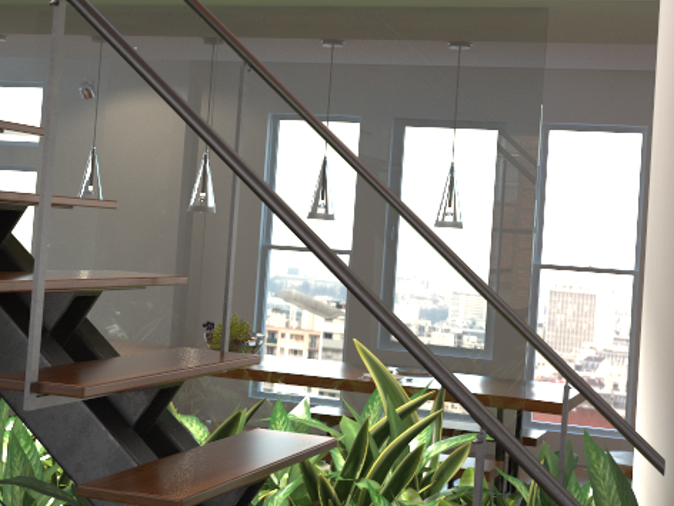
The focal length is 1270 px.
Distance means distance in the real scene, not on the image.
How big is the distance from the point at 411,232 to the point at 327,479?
3.22ft

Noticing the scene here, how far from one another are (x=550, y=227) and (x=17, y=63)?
4.89 m

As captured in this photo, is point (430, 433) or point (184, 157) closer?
point (430, 433)

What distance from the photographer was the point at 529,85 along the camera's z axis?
13.7 ft

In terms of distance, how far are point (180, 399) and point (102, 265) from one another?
1.91 feet

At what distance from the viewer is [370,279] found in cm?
436

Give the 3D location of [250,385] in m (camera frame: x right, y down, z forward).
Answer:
(-0.30, 0.46, 4.51)

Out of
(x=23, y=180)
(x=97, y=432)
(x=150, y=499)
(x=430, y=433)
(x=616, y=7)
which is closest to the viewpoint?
(x=150, y=499)

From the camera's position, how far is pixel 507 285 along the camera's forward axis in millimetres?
4199

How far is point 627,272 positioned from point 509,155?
468cm

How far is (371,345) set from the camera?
436cm

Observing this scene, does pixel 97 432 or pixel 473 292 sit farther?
pixel 473 292

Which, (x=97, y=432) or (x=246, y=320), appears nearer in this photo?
(x=97, y=432)

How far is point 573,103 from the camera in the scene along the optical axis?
8.71 meters

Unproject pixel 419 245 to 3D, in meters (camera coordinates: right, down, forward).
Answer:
(0.28, -0.03, 4.30)

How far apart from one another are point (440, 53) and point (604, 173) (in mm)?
4718

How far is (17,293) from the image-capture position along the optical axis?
2624 mm

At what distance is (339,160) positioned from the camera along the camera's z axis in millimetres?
4402

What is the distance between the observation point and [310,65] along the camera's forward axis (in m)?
4.44

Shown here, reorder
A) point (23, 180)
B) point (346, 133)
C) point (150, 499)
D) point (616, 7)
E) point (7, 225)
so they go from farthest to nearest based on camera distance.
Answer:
point (23, 180), point (346, 133), point (616, 7), point (7, 225), point (150, 499)

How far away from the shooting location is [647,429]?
3154mm

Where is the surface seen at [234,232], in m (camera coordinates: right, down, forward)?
(-0.24, -0.05, 2.96)

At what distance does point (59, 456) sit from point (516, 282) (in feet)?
6.75
